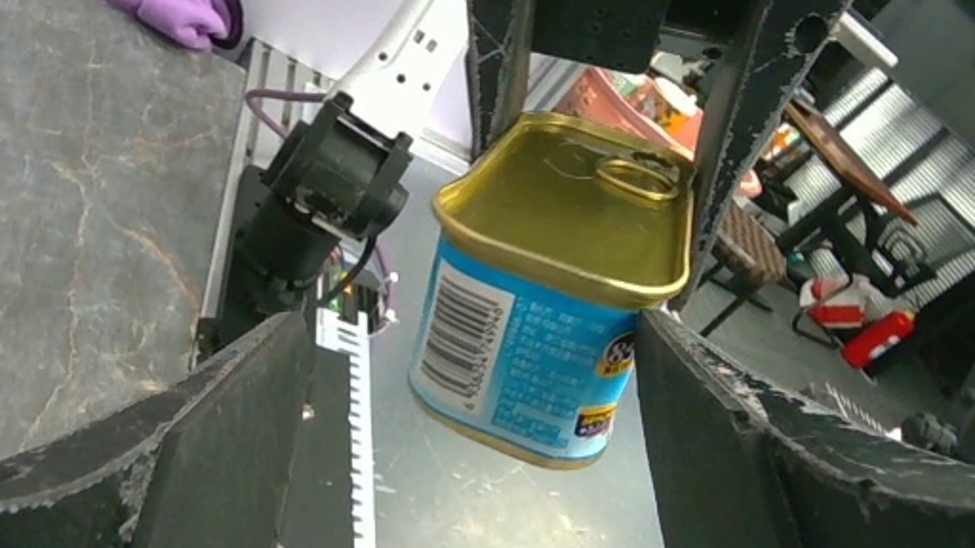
> Which way, up or down in the image, would the blue label have to slide to end up at the tin at pixel (566, 227)?
Up.
> With fingers that open to 23 mm, is the blue label too wide for the gripper to close around it?
Yes.
